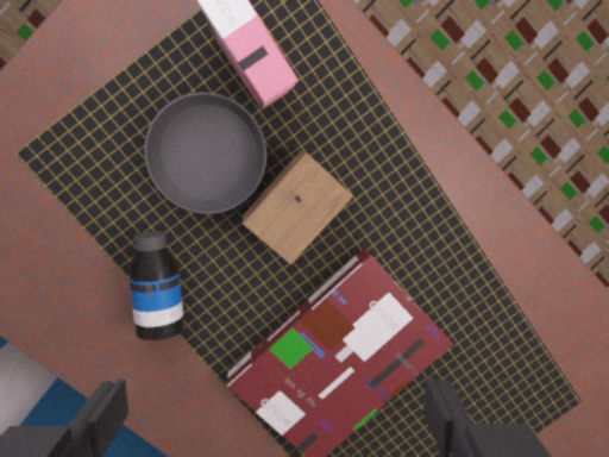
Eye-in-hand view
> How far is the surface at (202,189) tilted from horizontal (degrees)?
0 degrees.
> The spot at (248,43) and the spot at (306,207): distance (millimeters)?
162 millimetres.
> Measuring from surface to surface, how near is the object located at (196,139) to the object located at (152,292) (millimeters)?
33 millimetres.
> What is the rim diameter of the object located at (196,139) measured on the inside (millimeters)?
112 millimetres.
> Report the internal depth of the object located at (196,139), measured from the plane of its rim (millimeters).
27 millimetres.
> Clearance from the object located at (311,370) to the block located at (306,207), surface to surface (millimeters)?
57 millimetres.
